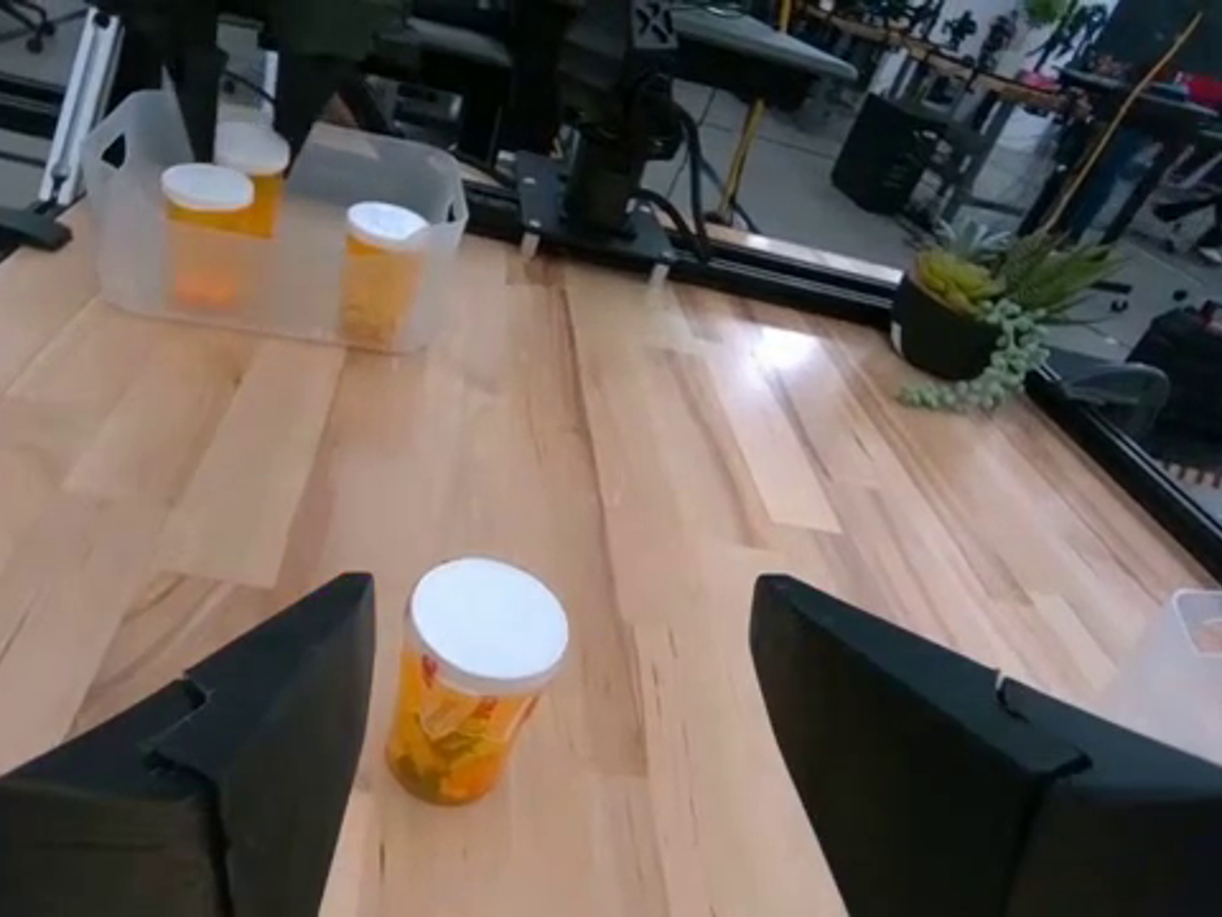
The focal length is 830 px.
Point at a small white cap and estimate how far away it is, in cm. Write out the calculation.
Position in the image: (385, 225)
Edge pixels: (346, 218), (418, 232)
Size in the image = √((418 − 346)² + (232 − 218)²) = 73 px
Real size ≈ 3.8 cm
Depth = focal length × real size ÷ size in the image = 830 × 3.8 ÷ 73 = 43.2 cm
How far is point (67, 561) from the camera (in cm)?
30.1
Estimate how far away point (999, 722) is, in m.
0.07
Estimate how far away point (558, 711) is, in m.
0.30
